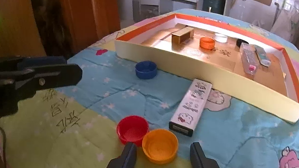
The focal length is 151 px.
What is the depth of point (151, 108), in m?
0.165
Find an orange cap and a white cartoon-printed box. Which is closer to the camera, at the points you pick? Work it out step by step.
Orange cap: at (160, 146), depth ≈ 12.7 cm
White cartoon-printed box: at (190, 107), depth ≈ 15.4 cm
Comparison: 12.7 < 15.4
Closer: orange cap
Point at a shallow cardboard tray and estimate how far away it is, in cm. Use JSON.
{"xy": [191, 66], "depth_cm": 18.4}
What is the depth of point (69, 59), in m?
0.246
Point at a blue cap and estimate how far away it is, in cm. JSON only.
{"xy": [146, 69], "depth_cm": 21.0}
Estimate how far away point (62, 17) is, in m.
0.216
